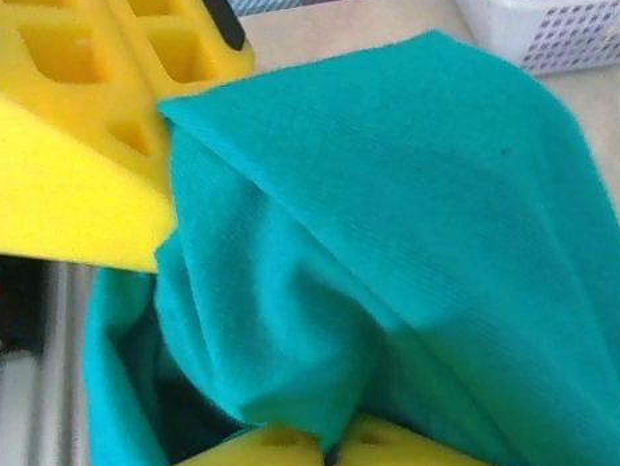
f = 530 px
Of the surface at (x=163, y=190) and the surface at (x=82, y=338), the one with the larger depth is the surface at (x=82, y=338).
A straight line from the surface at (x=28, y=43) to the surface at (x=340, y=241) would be 51 millimeters long.
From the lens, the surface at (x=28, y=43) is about 73 millimeters away.
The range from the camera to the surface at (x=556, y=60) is 469 millimeters.
